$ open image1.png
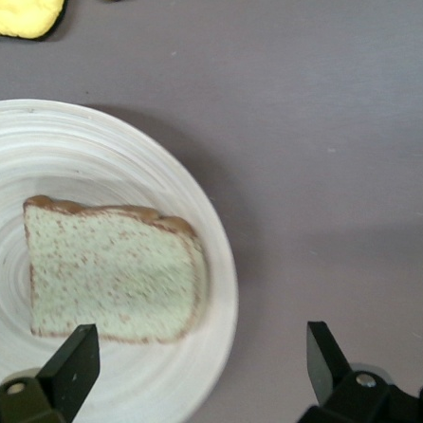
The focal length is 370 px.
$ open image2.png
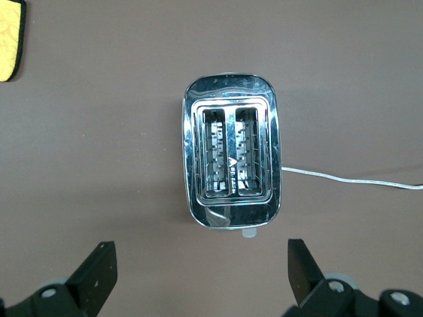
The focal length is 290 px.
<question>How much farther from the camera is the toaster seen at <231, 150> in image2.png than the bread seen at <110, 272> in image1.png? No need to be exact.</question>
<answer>18 centimeters</answer>
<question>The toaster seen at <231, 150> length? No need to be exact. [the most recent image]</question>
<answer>25 centimeters</answer>
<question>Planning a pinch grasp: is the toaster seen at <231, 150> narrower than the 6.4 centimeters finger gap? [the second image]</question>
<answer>No</answer>
